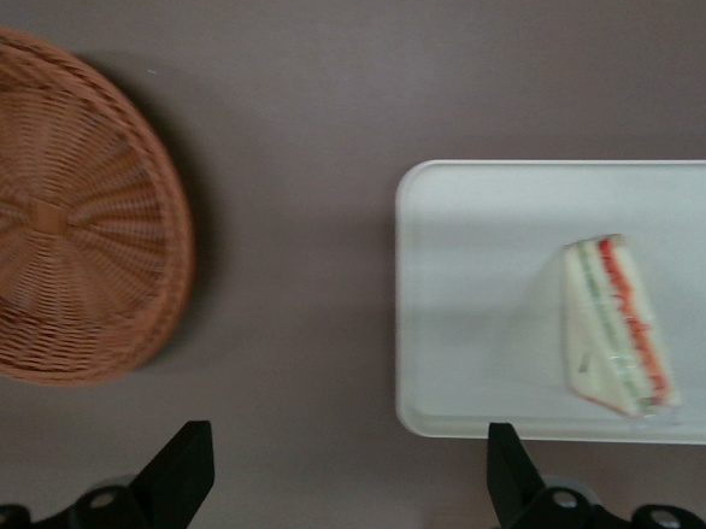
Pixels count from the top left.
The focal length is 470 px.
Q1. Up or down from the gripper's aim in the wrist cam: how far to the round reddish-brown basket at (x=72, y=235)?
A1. Moving 1.8 inches up aligns it.

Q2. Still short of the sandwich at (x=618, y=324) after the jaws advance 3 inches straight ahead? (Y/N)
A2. Y

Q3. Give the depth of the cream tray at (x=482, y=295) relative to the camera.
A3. 16.6 inches or so.

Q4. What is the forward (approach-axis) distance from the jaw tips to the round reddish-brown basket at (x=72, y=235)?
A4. About 10.5 inches, forward only.

